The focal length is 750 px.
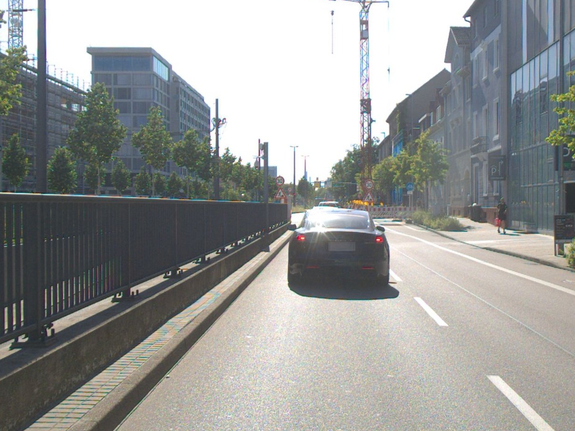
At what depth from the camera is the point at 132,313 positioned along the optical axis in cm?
714

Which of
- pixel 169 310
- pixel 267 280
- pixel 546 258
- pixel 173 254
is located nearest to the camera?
pixel 169 310

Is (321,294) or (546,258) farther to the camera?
(546,258)

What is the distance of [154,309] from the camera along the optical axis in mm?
8060

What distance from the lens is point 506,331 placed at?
30.5ft

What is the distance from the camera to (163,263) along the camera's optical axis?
9.45 m

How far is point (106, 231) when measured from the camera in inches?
275

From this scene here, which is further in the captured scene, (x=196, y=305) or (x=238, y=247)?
(x=238, y=247)

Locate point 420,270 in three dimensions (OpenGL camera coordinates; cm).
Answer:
(321, -128, -1801)

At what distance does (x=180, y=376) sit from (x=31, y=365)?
2.11 metres

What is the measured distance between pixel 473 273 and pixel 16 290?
550 inches

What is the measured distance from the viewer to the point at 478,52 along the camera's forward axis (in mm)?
53812

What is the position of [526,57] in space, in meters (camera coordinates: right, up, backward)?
(13.51, 8.51, -41.30)

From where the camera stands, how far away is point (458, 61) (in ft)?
205

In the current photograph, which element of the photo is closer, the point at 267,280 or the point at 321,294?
the point at 321,294

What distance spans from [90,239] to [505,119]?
42812 mm

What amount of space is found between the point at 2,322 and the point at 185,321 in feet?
13.2

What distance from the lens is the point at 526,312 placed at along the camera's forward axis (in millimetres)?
10934

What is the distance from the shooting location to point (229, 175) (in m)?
70.6

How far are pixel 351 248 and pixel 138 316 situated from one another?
667cm

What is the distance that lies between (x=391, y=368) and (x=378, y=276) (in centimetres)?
667

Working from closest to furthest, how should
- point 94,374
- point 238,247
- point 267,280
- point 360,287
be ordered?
point 94,374 → point 360,287 → point 267,280 → point 238,247

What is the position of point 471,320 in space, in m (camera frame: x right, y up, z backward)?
(2.54, -1.38, -10.22)
